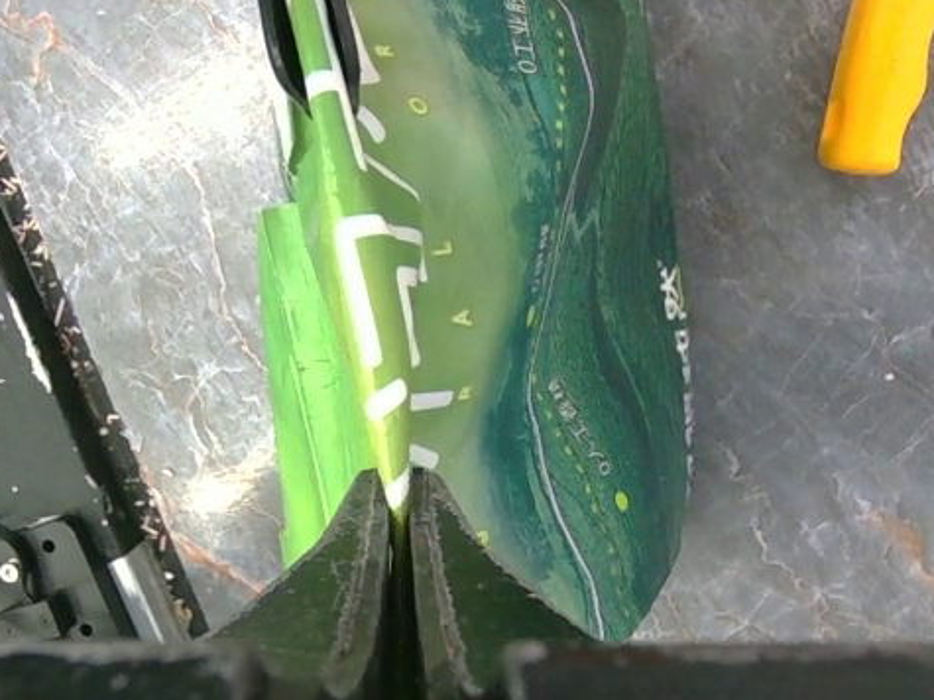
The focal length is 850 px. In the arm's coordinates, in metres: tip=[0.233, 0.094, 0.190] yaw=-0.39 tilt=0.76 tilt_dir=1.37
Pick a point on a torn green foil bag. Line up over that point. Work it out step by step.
Torn green foil bag: at (468, 272)
Spot straight below the gripper: (485, 373)
Gap right in the image ≈ 0.010 m
Gap up in the image ≈ 0.038 m
Image right, in the arm's axes = (cos(yaw), sin(yaw)) = (cos(-0.39), sin(-0.39)) = (0.925, -0.380)
Image up, in the arm's axes = (-sin(yaw), cos(yaw)) = (0.380, 0.925)
Move = gap right × image right + gap up × image up = 0.010 × (0.925, -0.380) + 0.038 × (0.380, 0.925) = (0.024, 0.031) m
New position = tip + move = (0.233, 0.094) + (0.024, 0.031) = (0.257, 0.125) m
Length of the move = √(0.024² + 0.031²) = 0.039 m
Lined up to begin with (within 0.02 m)? 0.039 ≥ 0.02, so no
